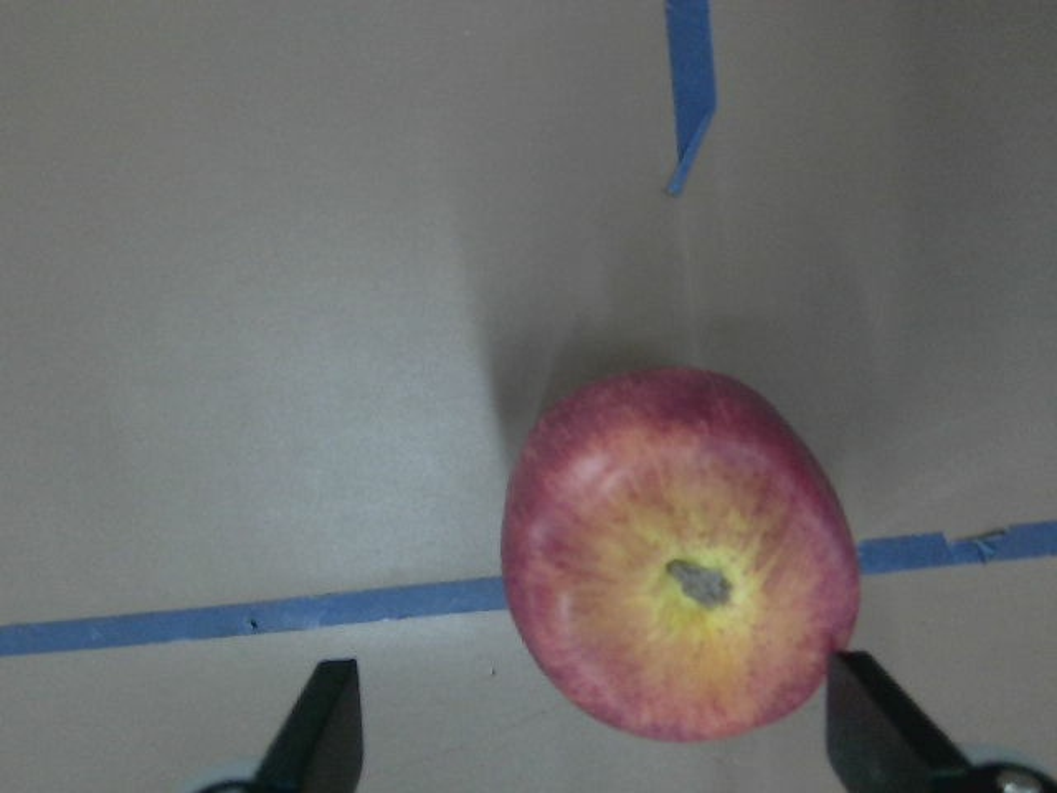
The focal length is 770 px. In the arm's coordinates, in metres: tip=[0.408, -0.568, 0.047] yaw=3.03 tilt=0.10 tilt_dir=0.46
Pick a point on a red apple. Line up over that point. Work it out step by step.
Red apple: pixel (681, 569)
Where the gripper would land: (588, 673)
Offset right in the picture ≈ 0.018 m
Offset up in the picture ≈ 0.028 m
Picture right, in the arm's axes = (cos(yaw), sin(yaw)) = (cos(3.03), sin(3.03)) = (-0.994, 0.111)
Picture up, in the arm's axes = (-sin(yaw), cos(yaw)) = (-0.111, -0.994)
Move = offset right × picture right + offset up × picture up = 0.018 × (-0.994, 0.111) + 0.028 × (-0.111, -0.994) = (-0.021, -0.026) m
New position = tip + move = (0.408, -0.568) + (-0.021, -0.026) = (0.387, -0.594) m
Length of the move = √((-0.021)² + (-0.026)²) = 0.033 m
Lined up to begin with (within 0.02 m)? 0.033 ≥ 0.02, so no
